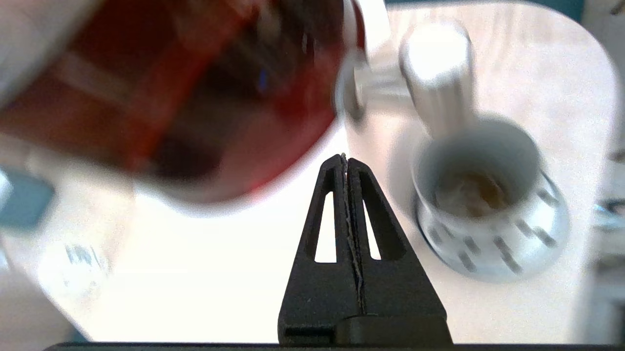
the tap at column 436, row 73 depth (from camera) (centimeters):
11.1
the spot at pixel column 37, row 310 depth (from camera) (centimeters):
96.5
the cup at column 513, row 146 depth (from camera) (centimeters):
21.4
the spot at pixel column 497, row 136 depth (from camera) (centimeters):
21.8
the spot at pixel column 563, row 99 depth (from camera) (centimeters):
33.2
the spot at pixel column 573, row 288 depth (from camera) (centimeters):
27.9
